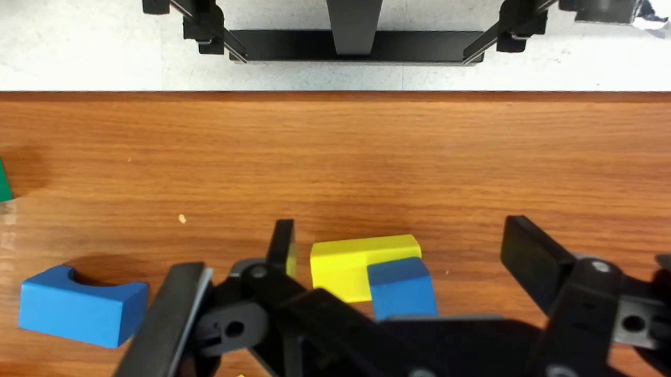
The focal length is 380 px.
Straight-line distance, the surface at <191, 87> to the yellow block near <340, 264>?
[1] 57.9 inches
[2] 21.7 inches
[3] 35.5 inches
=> [3] 35.5 inches
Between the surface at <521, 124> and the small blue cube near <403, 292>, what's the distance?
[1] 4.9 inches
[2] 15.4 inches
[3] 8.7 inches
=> [1] 4.9 inches
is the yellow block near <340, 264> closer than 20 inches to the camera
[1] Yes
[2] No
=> [1] Yes
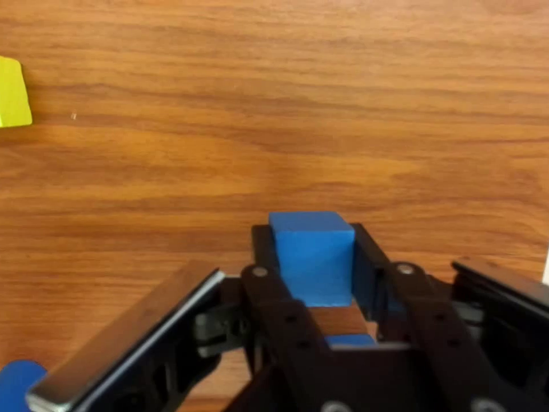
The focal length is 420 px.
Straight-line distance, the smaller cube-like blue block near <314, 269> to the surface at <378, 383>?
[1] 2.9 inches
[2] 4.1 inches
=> [1] 2.9 inches
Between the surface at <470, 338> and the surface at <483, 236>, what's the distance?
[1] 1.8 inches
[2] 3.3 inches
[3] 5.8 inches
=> [3] 5.8 inches
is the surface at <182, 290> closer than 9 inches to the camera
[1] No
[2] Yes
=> [2] Yes
